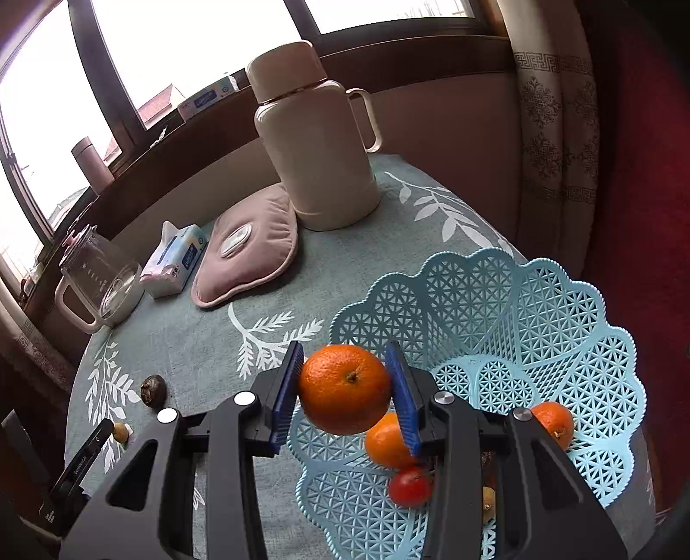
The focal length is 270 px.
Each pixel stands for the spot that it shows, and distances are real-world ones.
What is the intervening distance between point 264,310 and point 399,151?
505 millimetres

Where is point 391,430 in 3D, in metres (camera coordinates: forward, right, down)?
(0.132, 0.028, 0.084)

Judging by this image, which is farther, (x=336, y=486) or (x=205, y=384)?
(x=205, y=384)

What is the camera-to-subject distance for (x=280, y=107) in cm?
24.0

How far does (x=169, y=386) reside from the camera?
0.827 feet

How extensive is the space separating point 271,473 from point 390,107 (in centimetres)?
65.8

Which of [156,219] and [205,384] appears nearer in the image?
[205,384]

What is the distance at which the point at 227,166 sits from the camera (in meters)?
0.49

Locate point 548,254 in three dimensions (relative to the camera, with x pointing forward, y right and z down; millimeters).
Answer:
(709, 712, -97)

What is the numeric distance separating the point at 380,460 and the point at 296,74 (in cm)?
35.2

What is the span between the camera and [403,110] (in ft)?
1.66

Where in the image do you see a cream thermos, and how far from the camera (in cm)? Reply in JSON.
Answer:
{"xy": [315, 147], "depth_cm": 27.4}

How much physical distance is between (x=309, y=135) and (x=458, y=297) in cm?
22.8

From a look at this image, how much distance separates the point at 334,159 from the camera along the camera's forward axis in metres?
0.29

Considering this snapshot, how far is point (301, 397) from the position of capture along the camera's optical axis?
0.323 ft

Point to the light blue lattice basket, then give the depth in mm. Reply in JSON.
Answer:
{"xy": [539, 319], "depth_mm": 151}

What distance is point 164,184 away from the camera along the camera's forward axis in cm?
46.9

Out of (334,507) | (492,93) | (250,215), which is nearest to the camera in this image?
(334,507)

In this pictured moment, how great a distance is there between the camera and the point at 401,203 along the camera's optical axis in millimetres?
330

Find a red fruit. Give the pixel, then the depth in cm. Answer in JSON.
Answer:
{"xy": [410, 486], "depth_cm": 11.1}
